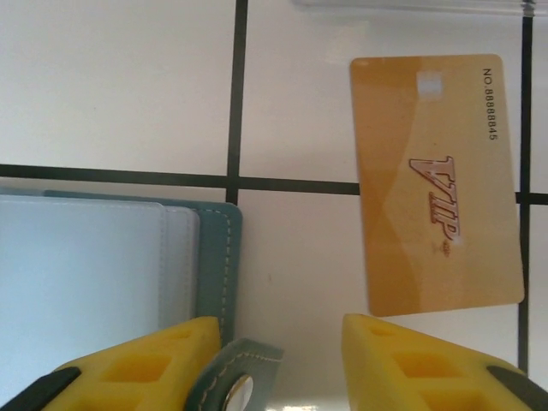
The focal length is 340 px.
Q1. Current distance from fingertips to the tan-orange card? Roughly is fine.
A1. 3 inches

